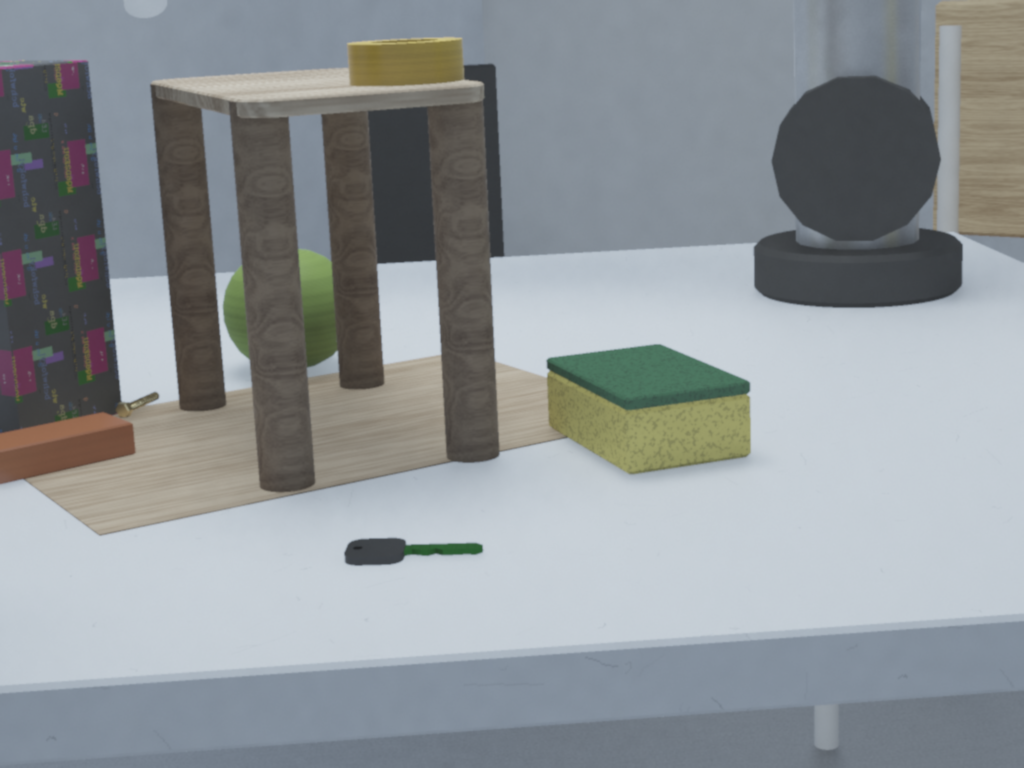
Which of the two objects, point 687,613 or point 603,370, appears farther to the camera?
point 603,370

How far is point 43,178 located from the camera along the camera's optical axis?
2.942 feet

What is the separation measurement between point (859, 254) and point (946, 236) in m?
0.093

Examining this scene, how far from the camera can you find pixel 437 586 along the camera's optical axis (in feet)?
2.191

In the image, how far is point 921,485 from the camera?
766 mm

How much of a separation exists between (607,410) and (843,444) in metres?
0.119

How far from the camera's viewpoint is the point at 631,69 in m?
4.724

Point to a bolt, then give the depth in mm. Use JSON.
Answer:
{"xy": [135, 404], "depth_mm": 955}

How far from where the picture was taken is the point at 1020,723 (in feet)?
6.919

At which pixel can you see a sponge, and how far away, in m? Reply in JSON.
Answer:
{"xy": [649, 407], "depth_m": 0.794}

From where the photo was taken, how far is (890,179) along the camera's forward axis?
114.0 cm

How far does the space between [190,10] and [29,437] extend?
3.323m

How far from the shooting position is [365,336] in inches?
38.63

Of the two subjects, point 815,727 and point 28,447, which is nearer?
point 28,447

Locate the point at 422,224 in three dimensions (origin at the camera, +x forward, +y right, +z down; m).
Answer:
(3.917, -0.201, -0.358)

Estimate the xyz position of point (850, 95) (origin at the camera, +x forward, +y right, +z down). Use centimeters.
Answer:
(113.3, 22.0, -18.7)

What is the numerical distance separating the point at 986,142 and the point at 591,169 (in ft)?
8.891

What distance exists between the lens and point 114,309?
127.2 centimetres

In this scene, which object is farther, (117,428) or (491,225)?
(491,225)
